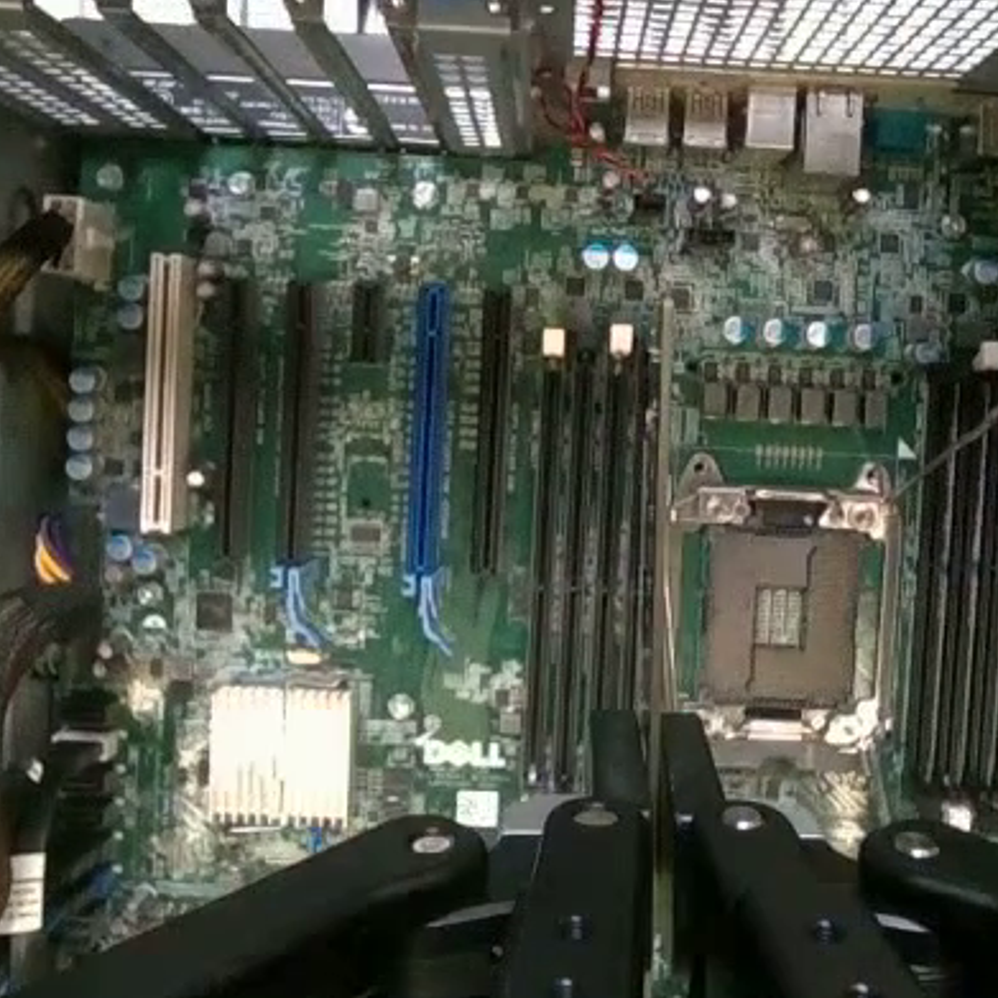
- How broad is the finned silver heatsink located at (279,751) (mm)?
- approx. 46 mm
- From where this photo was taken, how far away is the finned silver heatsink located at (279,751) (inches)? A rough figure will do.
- approx. 13 in
